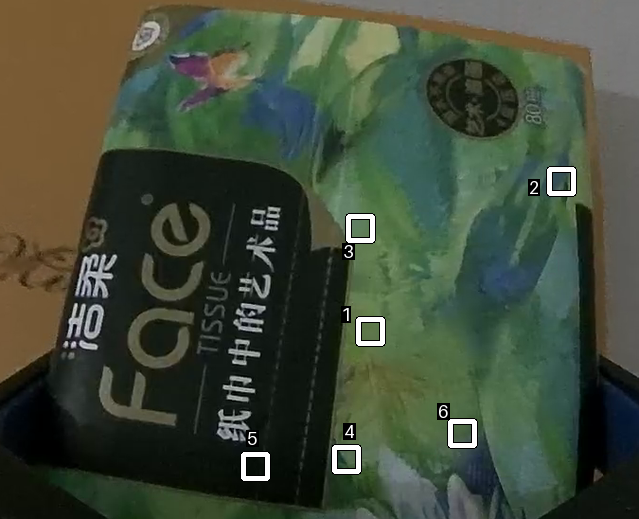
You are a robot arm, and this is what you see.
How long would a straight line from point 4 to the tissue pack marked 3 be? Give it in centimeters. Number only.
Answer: 3.6
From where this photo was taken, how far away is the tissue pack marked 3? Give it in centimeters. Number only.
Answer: 11.2
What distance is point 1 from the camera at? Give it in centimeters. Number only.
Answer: 10.7
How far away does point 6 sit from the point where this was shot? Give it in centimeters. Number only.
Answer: 10.3
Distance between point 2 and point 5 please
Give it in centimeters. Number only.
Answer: 6.9
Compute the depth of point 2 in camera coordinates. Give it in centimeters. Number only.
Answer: 11.7
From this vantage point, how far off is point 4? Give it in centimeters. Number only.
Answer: 10.1
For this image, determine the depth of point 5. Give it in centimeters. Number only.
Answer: 10.0
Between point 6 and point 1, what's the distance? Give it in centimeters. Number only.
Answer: 2.1
